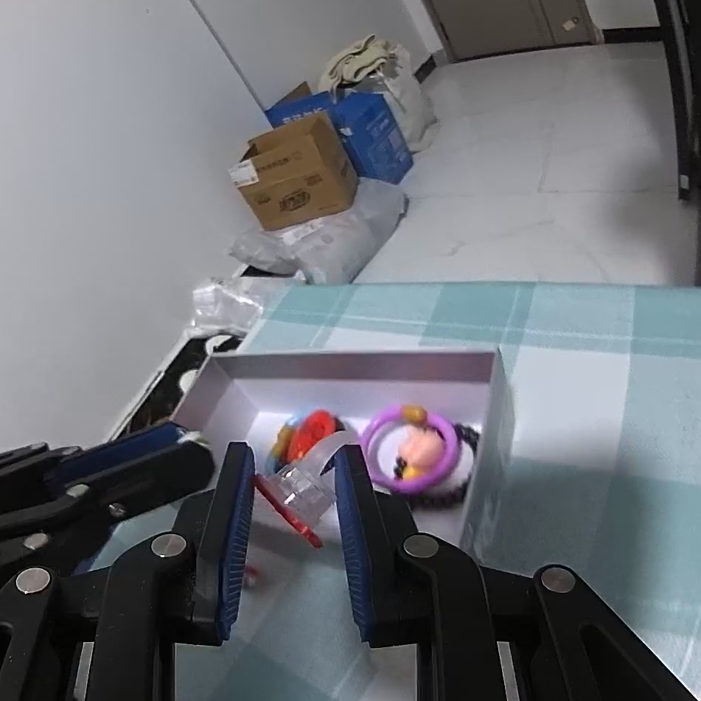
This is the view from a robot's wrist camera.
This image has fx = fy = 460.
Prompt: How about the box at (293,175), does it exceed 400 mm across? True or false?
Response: false

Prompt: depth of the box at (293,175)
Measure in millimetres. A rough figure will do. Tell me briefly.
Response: That's 1085 mm.

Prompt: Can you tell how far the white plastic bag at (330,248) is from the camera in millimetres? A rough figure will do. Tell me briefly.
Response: I'd estimate 1067 mm.

